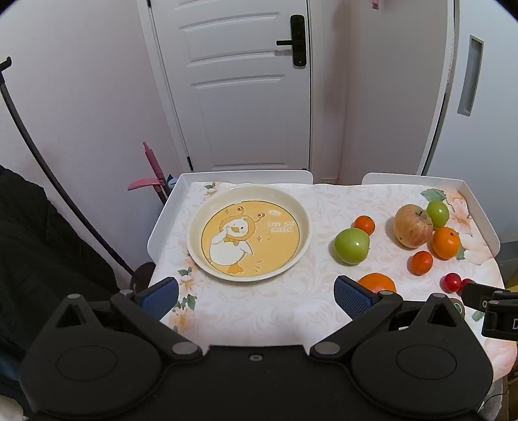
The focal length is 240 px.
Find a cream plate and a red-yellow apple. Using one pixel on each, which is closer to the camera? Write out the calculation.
Cream plate: pixel (194, 223), depth ≈ 39.7 cm
Red-yellow apple: pixel (413, 225), depth ≈ 31.6 cm
Compare the depths: 31.6 < 39.7
Closer to the camera: red-yellow apple
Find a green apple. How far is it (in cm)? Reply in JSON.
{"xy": [351, 245], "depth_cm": 32.5}
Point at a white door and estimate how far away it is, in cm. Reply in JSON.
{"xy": [239, 84], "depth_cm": 109.4}
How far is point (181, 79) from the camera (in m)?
1.08
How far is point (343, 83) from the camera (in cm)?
102.0
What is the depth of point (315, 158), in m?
1.40
